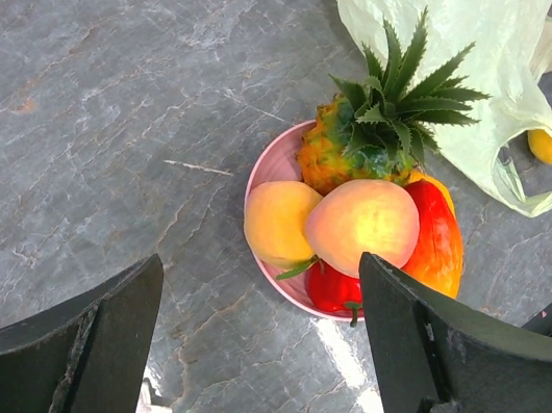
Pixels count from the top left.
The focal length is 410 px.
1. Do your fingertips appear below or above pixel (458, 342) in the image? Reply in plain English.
The fingertips appear above pixel (458, 342) in the image.
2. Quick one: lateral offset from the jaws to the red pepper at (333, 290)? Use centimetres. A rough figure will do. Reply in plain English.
Roughly 6 cm to the right.
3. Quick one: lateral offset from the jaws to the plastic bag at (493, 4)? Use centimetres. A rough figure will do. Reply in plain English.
Roughly 23 cm to the right.
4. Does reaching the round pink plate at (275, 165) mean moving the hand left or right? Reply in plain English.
Right, that's it.
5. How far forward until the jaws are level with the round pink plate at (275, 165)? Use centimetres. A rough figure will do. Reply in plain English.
21 cm in the pointing direction.
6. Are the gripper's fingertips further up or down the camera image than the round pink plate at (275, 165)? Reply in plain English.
In the camera image, the gripper's fingertips appear further down.
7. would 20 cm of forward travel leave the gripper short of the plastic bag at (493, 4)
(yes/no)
Yes.
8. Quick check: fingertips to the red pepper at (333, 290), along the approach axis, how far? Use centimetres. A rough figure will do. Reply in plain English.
9 cm more.
